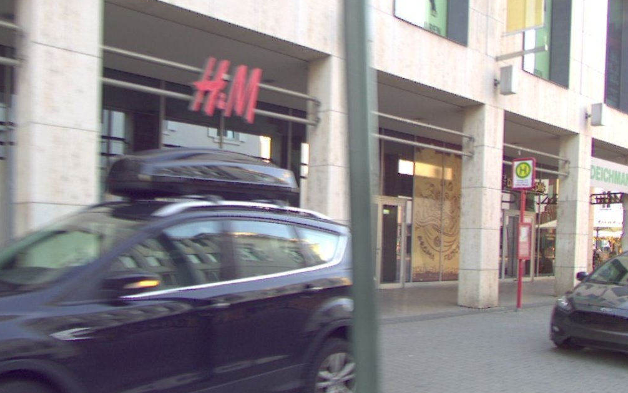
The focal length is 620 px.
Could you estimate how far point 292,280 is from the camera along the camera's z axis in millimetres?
4528

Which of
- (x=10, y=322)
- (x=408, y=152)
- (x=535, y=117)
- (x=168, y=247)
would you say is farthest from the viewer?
(x=408, y=152)

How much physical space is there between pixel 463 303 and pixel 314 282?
9955mm

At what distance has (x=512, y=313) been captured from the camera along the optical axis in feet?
41.8

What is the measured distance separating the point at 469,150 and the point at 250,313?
34.7 ft

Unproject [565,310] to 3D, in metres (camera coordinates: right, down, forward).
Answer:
(3.36, 1.51, 8.95)

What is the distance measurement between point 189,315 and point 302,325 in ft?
3.12

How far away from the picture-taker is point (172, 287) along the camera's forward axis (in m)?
4.48

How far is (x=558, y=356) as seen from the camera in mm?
8495

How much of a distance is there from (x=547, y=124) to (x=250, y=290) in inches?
563

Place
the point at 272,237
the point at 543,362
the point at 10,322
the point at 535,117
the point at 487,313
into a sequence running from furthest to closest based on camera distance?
the point at 535,117 → the point at 487,313 → the point at 543,362 → the point at 272,237 → the point at 10,322

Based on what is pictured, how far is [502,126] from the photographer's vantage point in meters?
17.3

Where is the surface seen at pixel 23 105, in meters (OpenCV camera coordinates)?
(-3.32, -1.02, 6.78)

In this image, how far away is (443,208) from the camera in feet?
62.4

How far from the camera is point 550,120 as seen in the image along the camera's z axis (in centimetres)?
1663

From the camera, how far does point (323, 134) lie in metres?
10.4

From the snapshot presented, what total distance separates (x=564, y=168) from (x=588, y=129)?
1160 mm

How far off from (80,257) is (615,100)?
20.7 m

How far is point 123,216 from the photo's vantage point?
411 cm

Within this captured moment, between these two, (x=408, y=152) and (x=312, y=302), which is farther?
(x=408, y=152)

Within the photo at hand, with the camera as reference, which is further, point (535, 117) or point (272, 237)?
point (535, 117)

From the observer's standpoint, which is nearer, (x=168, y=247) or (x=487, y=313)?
(x=168, y=247)

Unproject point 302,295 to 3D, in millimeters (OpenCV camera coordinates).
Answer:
(-96, 714, 4656)
